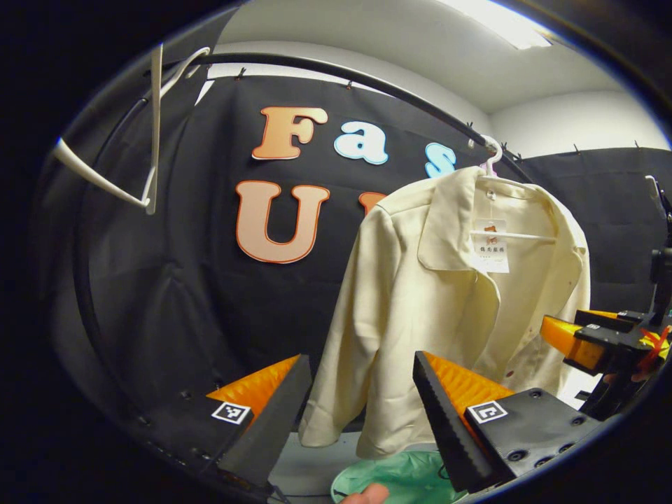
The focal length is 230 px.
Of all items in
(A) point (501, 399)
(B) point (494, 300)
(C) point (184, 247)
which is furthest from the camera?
(C) point (184, 247)

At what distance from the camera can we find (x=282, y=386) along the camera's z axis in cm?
9.5

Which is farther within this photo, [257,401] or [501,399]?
[257,401]

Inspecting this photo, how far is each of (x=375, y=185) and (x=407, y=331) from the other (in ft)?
2.418

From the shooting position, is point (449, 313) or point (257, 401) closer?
point (257, 401)

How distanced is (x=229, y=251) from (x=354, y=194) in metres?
0.524

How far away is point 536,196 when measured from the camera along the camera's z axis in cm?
24.3

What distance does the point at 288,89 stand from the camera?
710 millimetres

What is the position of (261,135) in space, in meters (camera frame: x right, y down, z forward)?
(-0.297, -0.496, 0.712)

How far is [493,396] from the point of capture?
6.3 centimetres

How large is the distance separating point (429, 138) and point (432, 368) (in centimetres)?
115.2

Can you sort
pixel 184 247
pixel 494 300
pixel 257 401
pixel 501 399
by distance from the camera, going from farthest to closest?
pixel 184 247 > pixel 494 300 > pixel 257 401 > pixel 501 399

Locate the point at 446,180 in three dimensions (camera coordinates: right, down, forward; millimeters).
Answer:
(154, -117, 274)

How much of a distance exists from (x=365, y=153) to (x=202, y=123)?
0.701 meters

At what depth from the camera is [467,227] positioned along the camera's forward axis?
0.250 m

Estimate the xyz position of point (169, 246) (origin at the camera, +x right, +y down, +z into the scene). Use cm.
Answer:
(-61.6, -2.6, 65.8)

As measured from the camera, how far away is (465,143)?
3.182ft

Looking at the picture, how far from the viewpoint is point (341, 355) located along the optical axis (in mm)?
288

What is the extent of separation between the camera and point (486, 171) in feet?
0.884

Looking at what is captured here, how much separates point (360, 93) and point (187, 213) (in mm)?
949

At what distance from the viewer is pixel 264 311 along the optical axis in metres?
0.792

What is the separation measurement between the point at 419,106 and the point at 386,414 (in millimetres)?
468

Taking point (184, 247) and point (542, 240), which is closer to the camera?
point (542, 240)
